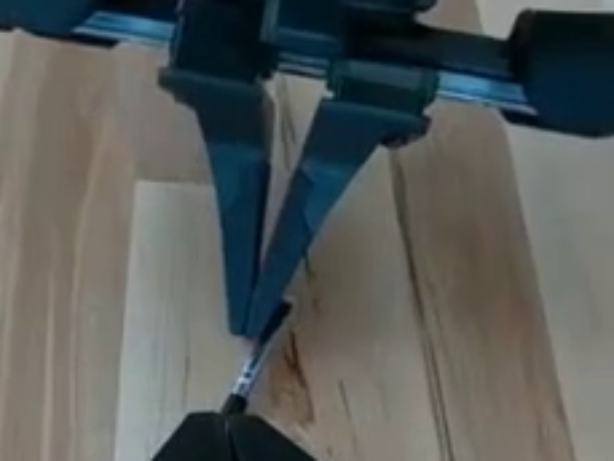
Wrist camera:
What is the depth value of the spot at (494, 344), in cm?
27.9
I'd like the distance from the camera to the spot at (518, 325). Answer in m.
0.285
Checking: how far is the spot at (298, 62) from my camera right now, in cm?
24.6
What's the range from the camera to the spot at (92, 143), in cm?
29.9
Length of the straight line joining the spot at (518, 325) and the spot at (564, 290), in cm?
2.2
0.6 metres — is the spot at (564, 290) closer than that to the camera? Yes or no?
Yes
